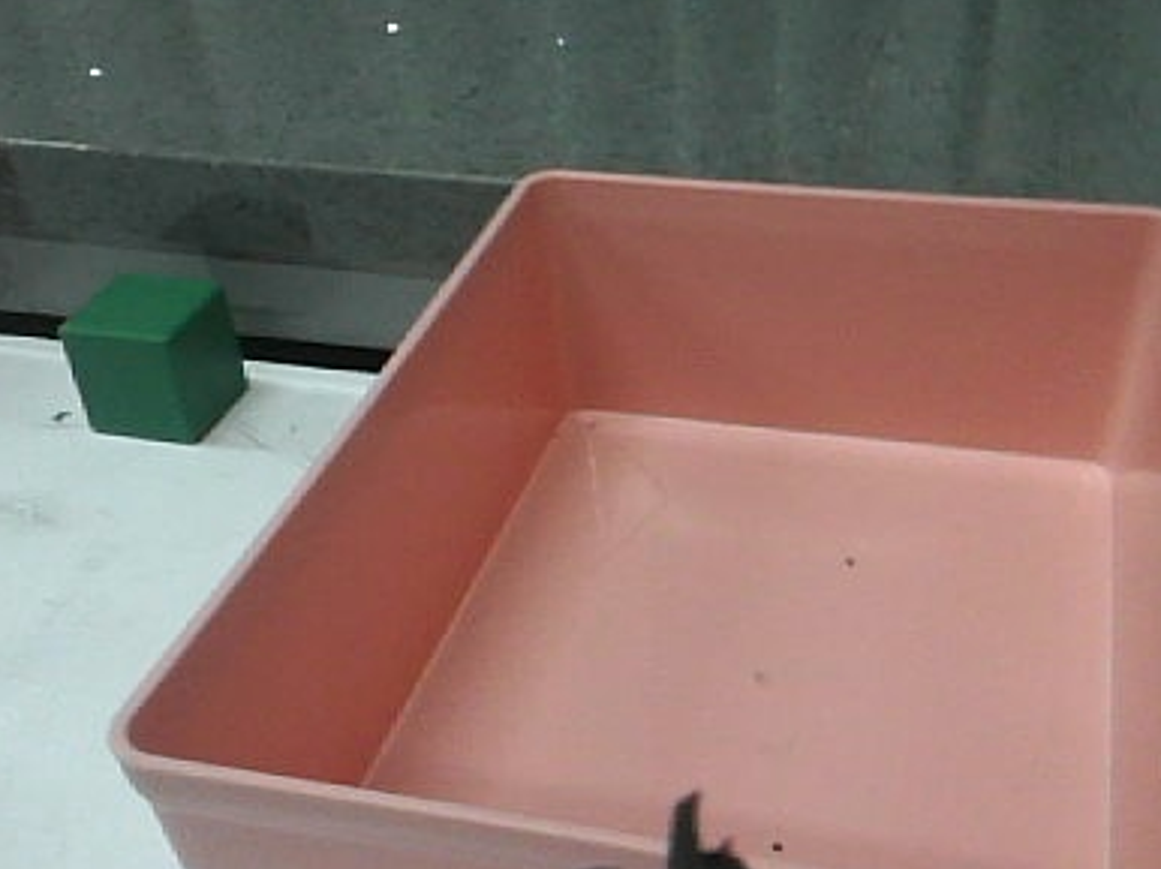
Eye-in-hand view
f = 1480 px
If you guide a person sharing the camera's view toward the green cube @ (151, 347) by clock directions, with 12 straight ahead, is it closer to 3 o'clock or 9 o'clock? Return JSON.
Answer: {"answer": "9 o'clock"}
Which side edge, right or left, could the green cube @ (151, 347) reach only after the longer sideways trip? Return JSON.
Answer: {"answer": "right"}
